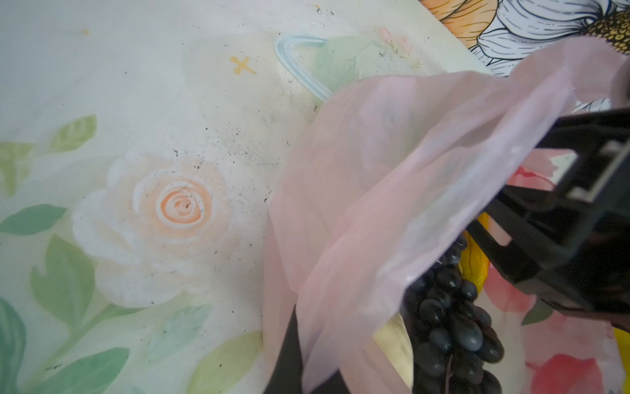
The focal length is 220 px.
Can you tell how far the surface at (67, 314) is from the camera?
12.3cm.
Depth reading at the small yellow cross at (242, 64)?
21.0cm.
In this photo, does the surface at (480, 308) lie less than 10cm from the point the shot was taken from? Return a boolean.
False
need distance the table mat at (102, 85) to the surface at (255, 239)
15.2cm.
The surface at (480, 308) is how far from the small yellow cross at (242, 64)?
29.8cm.
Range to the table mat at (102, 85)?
16.0cm.
